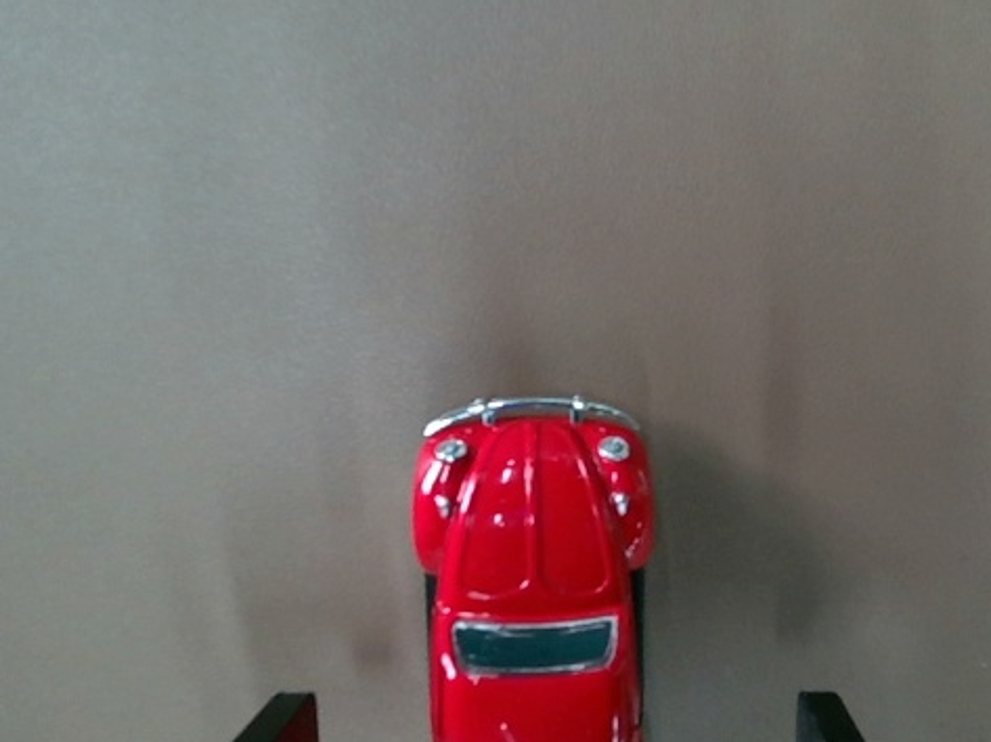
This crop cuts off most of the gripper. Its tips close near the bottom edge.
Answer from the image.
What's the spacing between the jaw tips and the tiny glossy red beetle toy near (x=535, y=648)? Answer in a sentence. The straight-line distance between the gripper tips and the tiny glossy red beetle toy near (x=535, y=648) is 3.3 centimeters.
